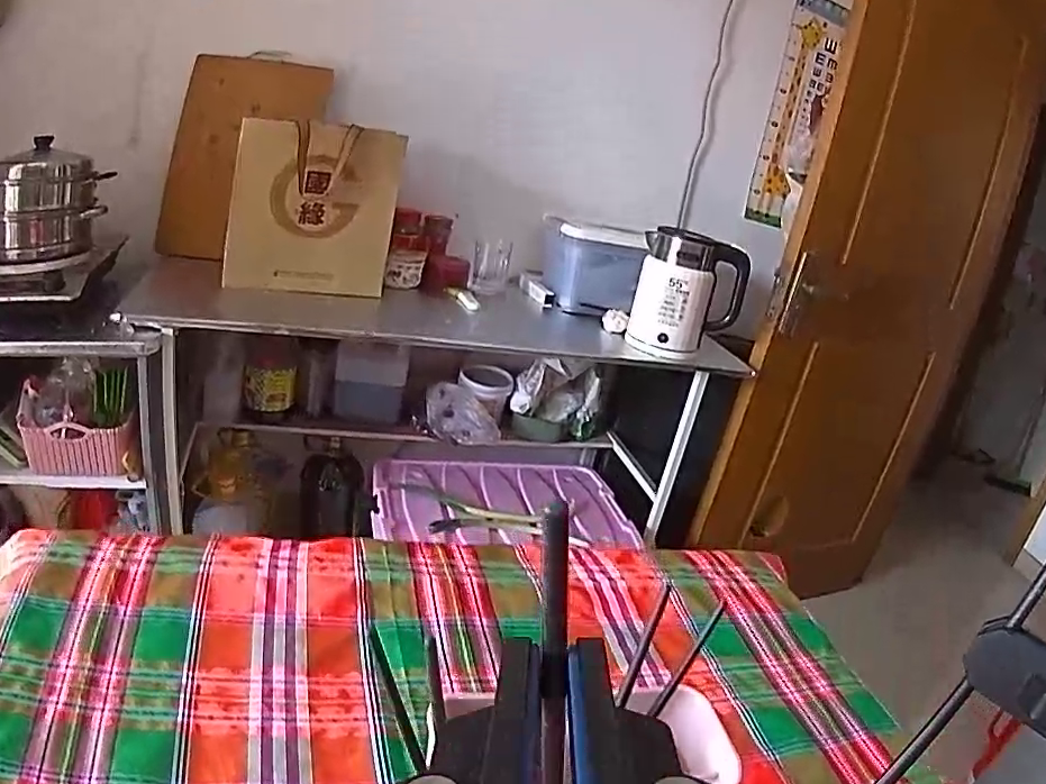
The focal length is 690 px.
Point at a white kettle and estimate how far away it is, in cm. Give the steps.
Pixel: (669, 312)
Edges: (674, 358), (703, 235)
Apparent span = sqrt((703 - 674)^2 + (358 - 235)^2) = 126 px
True span ≈ 24.3 cm
Depth = focal length * true span / apparent span = 690 * 24.3 / 126 = 133.1 cm
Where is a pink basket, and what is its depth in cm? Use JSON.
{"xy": [70, 449], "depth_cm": 98.1}
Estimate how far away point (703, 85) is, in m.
1.478
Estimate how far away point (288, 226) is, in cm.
112.4
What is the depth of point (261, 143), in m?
1.018
